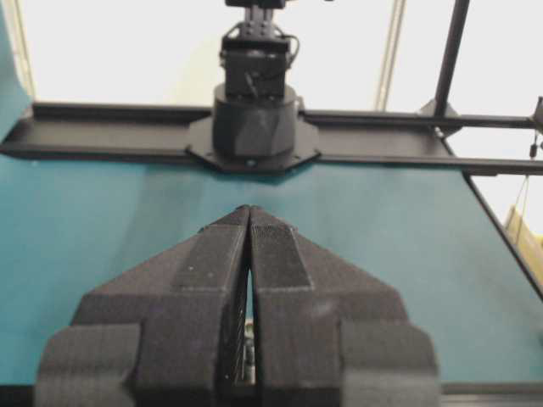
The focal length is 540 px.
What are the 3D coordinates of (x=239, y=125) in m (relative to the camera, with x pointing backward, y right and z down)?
(-0.717, -0.029, -0.098)

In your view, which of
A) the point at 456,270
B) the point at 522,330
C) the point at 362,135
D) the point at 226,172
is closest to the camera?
the point at 522,330

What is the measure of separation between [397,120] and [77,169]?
526 millimetres

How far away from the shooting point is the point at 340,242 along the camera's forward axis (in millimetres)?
628

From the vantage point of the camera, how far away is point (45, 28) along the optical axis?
1112mm

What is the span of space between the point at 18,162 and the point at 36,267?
0.261 m

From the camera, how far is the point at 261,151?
742mm

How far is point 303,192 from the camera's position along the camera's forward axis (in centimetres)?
72.2

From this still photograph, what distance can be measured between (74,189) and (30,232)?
0.102 metres

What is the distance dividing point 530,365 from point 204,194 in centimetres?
42.2

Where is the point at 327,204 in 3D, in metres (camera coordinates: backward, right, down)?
(-0.697, 0.086, 0.006)

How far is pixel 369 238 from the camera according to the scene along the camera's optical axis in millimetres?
634

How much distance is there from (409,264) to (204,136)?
1.226 ft

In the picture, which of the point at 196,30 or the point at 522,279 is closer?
the point at 522,279

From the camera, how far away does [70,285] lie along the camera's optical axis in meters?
0.553

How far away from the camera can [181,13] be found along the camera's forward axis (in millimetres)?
1103

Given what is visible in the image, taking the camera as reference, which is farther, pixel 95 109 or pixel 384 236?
pixel 95 109

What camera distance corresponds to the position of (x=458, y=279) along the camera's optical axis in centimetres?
57.4

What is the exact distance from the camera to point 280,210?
0.683m

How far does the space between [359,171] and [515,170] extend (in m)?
0.236

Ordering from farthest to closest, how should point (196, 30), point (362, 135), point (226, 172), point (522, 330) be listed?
point (196, 30) → point (362, 135) → point (226, 172) → point (522, 330)

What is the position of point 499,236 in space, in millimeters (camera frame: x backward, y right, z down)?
(-643, 284, 43)

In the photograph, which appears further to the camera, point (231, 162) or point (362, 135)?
point (362, 135)
